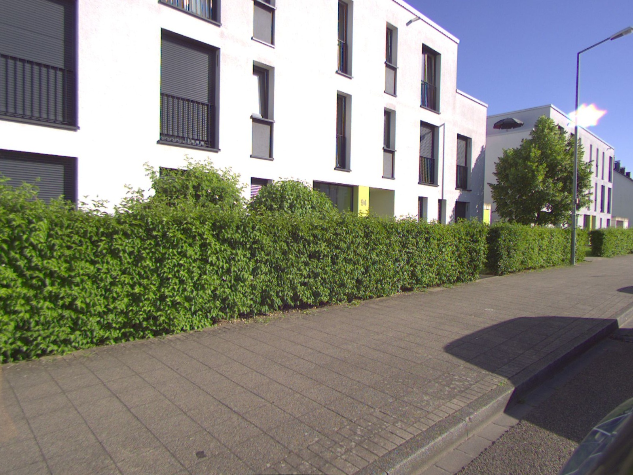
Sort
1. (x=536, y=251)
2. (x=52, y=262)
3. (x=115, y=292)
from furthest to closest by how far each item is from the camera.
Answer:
(x=536, y=251) > (x=115, y=292) > (x=52, y=262)

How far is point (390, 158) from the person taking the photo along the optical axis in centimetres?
1398

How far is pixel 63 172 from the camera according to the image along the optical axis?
23.2 ft

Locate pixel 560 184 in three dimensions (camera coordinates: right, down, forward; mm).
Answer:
(10177, -2129, 17153)

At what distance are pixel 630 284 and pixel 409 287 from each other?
642 cm

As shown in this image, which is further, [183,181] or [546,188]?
[546,188]

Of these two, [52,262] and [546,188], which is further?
[546,188]

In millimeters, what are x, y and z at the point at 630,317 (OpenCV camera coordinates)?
(5518, 1353, 7325)

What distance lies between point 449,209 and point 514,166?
18.1 ft

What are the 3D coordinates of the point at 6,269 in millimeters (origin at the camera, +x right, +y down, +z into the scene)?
(-2947, 294, 3556)

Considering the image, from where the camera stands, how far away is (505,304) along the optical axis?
291 inches

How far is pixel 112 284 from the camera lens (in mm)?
4253

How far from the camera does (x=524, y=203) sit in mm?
17997

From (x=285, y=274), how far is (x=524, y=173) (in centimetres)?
1560

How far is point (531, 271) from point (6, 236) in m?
13.1

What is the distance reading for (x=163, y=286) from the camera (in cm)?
460

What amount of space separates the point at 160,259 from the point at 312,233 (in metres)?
2.54

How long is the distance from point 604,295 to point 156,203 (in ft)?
30.6

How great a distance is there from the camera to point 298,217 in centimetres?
613

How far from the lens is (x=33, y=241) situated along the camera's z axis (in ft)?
12.0

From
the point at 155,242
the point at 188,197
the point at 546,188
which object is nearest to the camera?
the point at 155,242

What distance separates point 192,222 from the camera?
16.0 feet

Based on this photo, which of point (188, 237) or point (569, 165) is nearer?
point (188, 237)
